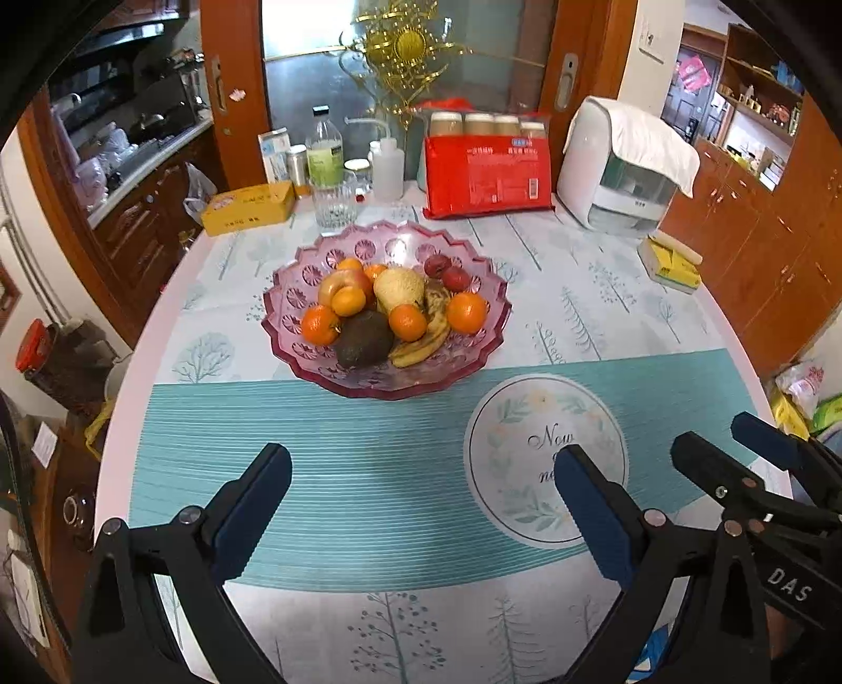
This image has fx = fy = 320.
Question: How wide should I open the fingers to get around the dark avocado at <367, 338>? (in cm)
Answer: About 6.2 cm.

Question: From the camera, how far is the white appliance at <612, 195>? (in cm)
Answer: About 51.0 cm.

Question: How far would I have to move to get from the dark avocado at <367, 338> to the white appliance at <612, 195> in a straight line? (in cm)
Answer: About 57.0 cm.

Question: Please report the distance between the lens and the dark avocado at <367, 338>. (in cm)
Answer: About 32.5 cm.

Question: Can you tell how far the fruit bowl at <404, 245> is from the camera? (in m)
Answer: About 0.437 m.

